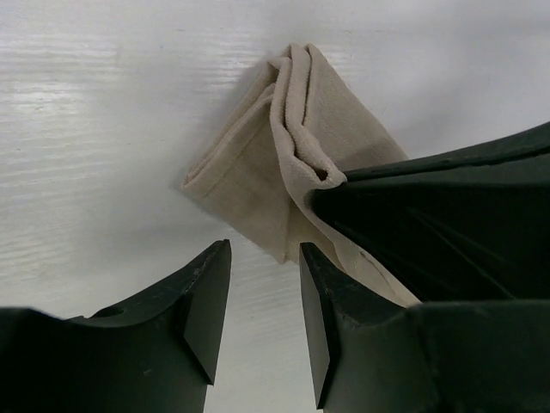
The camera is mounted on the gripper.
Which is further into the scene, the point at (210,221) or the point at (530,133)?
It's the point at (210,221).
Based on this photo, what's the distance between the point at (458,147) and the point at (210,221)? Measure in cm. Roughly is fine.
It's about 18 cm.
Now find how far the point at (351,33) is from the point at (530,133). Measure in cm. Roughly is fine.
roughly 11 cm
